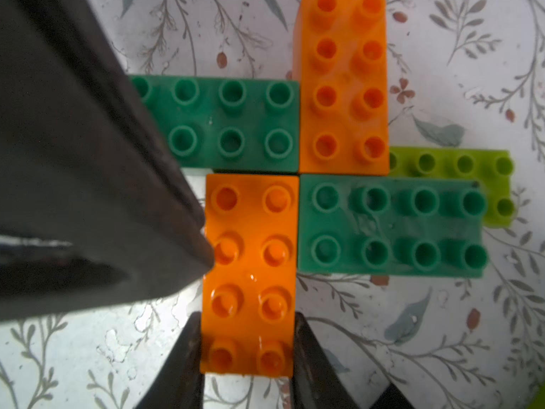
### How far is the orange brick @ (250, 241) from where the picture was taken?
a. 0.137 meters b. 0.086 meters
b

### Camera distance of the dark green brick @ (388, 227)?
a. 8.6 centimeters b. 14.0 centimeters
a

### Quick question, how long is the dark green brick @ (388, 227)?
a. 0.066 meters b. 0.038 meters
a

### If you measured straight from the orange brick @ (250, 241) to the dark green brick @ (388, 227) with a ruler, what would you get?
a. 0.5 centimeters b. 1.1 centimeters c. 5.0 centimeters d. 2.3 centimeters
c

